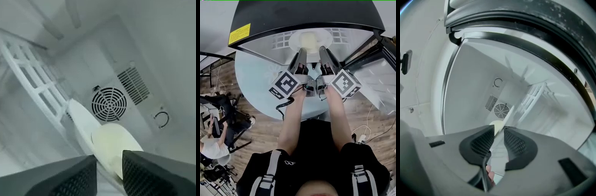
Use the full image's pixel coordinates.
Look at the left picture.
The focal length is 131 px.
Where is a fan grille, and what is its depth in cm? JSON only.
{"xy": [107, 101], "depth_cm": 28.3}
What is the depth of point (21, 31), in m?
0.126
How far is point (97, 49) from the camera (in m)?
0.267
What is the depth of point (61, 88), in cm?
19.0
